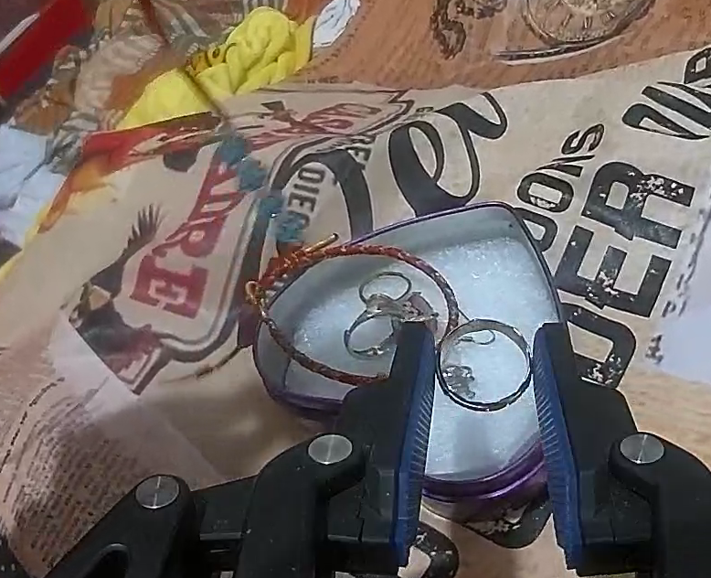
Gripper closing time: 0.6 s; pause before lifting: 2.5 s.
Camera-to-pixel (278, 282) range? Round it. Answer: I'd say 19 centimeters.
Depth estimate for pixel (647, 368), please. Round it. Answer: It's roughly 17 centimeters from the lens.
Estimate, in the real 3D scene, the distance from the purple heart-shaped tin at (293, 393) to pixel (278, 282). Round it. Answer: About 4 centimeters apart.
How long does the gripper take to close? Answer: 0.6 s
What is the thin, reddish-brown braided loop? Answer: A braided cord bracelet
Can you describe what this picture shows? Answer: A black and blue gripper is over an open container holding rings and a braided band, set on a printed cloth with other fabrics nearby.
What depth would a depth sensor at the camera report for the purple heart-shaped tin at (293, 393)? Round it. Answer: About 17 centimeters from the camera.
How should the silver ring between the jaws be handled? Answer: Grip it gently by its band so that it doesn't bend or slip.
